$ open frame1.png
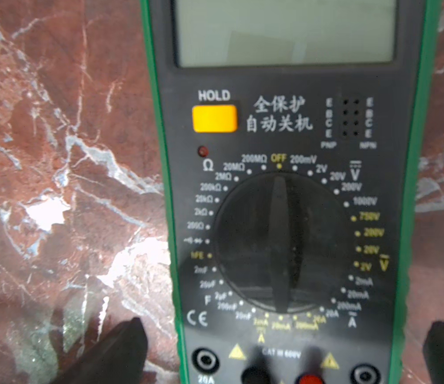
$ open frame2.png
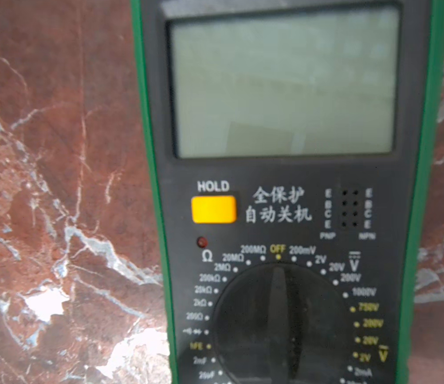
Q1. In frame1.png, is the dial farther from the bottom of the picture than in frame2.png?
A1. yes

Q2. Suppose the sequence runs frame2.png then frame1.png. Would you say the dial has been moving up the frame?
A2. yes

